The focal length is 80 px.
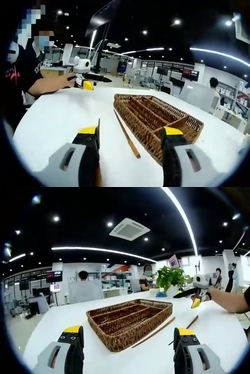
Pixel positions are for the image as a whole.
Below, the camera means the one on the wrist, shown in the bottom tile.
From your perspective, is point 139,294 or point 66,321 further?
point 139,294

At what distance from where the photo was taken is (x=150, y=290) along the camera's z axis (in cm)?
95.4

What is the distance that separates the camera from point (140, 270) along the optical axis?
5.725 m

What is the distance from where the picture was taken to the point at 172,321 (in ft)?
0.922

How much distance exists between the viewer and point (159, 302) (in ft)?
1.404

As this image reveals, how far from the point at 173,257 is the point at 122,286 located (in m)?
2.849

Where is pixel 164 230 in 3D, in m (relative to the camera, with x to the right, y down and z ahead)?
(1.201, -1.988, 2.115)

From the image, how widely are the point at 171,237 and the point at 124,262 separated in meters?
3.555

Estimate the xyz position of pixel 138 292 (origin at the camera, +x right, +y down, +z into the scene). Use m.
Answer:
(0.217, 0.094, 1.911)

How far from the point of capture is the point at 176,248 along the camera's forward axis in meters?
3.479

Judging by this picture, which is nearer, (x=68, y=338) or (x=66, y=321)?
(x=68, y=338)

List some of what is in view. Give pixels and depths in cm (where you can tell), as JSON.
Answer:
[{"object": "white table", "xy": [54, 331]}, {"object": "brown wicker tray", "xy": [129, 319], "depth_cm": 28.9}, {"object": "potted plant", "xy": [170, 278], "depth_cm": 68.6}]

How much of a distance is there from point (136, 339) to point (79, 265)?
196.03 inches

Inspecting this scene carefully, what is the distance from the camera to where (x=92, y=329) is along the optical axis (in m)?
0.267

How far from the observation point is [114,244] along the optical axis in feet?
10.423

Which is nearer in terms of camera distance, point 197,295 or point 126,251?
point 197,295

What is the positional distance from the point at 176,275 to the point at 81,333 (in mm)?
786

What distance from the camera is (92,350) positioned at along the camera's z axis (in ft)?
0.503
